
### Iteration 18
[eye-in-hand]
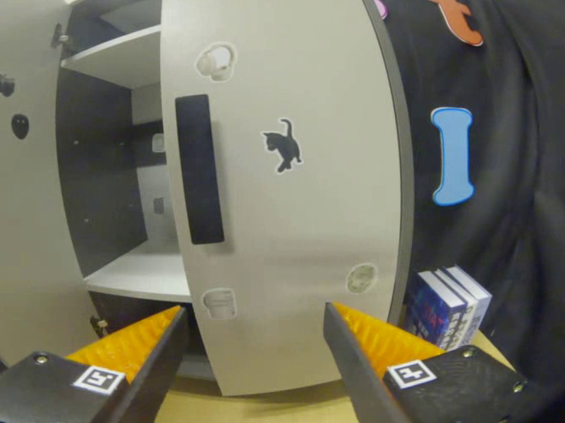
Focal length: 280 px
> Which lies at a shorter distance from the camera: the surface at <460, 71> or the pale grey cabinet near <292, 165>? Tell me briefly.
The nearer one is the pale grey cabinet near <292, 165>.
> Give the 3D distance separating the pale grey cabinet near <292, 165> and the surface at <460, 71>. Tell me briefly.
Roughly 28.8 inches in a straight line.
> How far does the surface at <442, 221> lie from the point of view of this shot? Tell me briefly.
The surface at <442, 221> sits about 27.5 inches away.

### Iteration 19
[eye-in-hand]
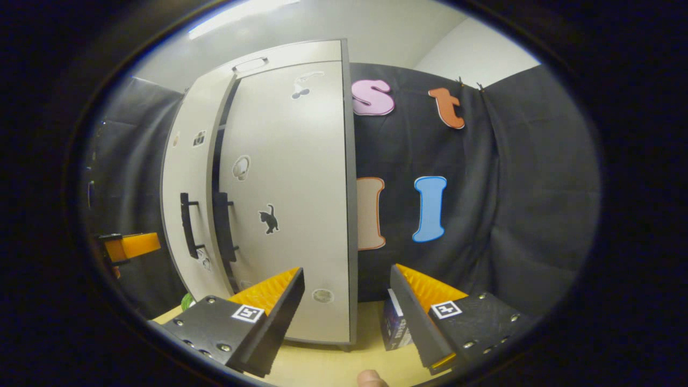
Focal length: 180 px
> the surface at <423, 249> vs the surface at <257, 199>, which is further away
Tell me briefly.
My answer is the surface at <423, 249>.
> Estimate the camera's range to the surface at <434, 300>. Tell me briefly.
The depth is 3.1 inches.
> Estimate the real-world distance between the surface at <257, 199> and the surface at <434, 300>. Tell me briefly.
Approximately 12.2 inches.
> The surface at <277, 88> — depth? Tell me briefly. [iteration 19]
11.4 inches.
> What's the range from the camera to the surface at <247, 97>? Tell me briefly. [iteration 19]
Close to 11.7 inches.
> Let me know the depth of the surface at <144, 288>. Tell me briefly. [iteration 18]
The surface at <144, 288> sits about 15.1 inches away.
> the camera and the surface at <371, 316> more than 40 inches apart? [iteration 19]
no
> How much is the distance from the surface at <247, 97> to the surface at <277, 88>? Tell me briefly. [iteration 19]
It comes to 3.2 inches.
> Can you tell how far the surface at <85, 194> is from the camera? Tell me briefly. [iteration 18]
Close to 15.4 inches.
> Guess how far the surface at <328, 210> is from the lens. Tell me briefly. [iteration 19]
That's 11.3 inches.
